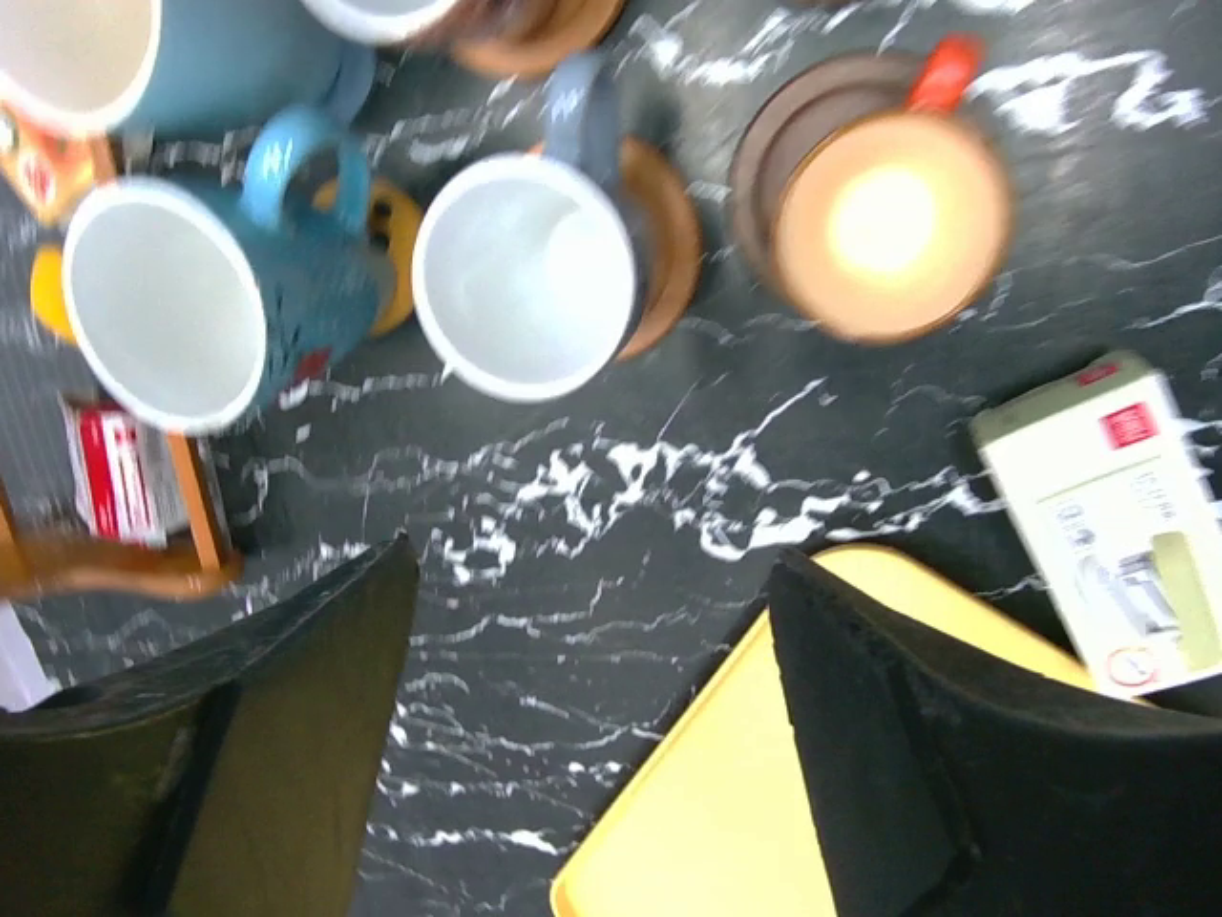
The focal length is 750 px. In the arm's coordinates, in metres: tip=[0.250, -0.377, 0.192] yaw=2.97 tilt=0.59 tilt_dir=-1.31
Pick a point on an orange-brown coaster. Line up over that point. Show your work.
Orange-brown coaster: pixel (545, 46)
Going straight down, the gripper lands at: (711, 369)
Offset right in the image ~ -0.067 m
Offset up in the image ~ 0.120 m
Image right, in the arm's axes = (cos(yaw), sin(yaw)) = (cos(2.97), sin(2.97)) = (-0.985, 0.171)
Image up, in the arm's axes = (-sin(yaw), cos(yaw)) = (-0.171, -0.985)
Move = offset right * image right + offset up * image up = -0.067 * (-0.985, 0.171) + 0.120 * (-0.171, -0.985) = (0.045, -0.130) m
New position = tip + move = (0.250, -0.377) + (0.045, -0.130) = (0.295, -0.507) m
Distance to move = sqrt(0.045**2 + (-0.130)**2) = 0.138 m
Lined up already (within 0.02 m)? 0.138 >= 0.02, so no
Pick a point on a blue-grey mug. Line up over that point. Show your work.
Blue-grey mug: pixel (210, 295)
Going straight down, the gripper lands at: (711, 369)
Offset right in the image ~ -0.187 m
Offset up in the image ~ 0.032 m
Image right, in the arm's axes = (cos(yaw), sin(yaw)) = (cos(2.97), sin(2.97)) = (-0.985, 0.171)
Image up, in the arm's axes = (-sin(yaw), cos(yaw)) = (-0.171, -0.985)
Move = offset right * image right + offset up * image up = -0.187 * (-0.985, 0.171) + 0.032 * (-0.171, -0.985) = (0.179, -0.063) m
New position = tip + move = (0.250, -0.377) + (0.179, -0.063) = (0.429, -0.440) m
Distance to move = sqrt(0.179**2 + (-0.063)**2) = 0.190 m
Lined up already (within 0.02 m)? 0.190 >= 0.02, so no
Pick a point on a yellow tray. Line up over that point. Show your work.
Yellow tray: pixel (711, 835)
Going straight down, the gripper lands at: (711, 369)
Offset right in the image ~ 0.011 m
Offset up in the image ~ -0.248 m
Image right, in the arm's axes = (cos(yaw), sin(yaw)) = (cos(2.97), sin(2.97)) = (-0.985, 0.171)
Image up, in the arm's axes = (-sin(yaw), cos(yaw)) = (-0.171, -0.985)
Move = offset right * image right + offset up * image up = 0.011 * (-0.985, 0.171) + (-0.248) * (-0.171, -0.985) = (0.032, 0.246) m
New position = tip + move = (0.250, -0.377) + (0.032, 0.246) = (0.282, -0.131) m
Distance to move = sqrt(0.032**2 + 0.246**2) = 0.248 m
Lined up already (within 0.02 m)? 0.248 >= 0.02, so no
